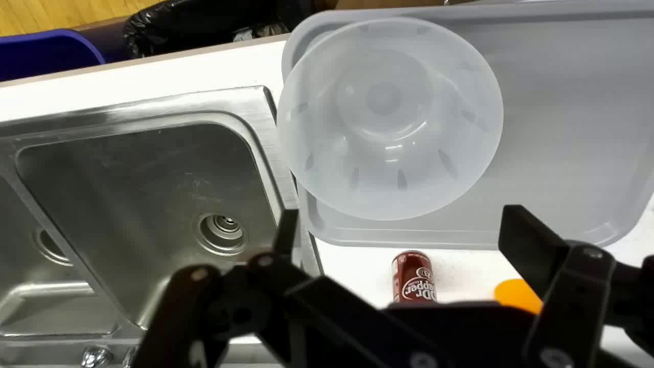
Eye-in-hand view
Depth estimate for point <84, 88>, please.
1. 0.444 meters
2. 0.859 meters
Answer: 1. 0.444 meters
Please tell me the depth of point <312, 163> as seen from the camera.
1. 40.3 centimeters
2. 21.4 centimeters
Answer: 1. 40.3 centimeters
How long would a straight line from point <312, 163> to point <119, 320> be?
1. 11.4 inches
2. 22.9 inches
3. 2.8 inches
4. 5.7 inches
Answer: 2. 22.9 inches
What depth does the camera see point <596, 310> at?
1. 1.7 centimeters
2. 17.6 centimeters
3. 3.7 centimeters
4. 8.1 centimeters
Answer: 4. 8.1 centimeters
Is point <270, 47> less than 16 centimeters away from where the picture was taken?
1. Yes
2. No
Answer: 2. No
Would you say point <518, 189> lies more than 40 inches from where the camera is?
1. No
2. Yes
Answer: 1. No
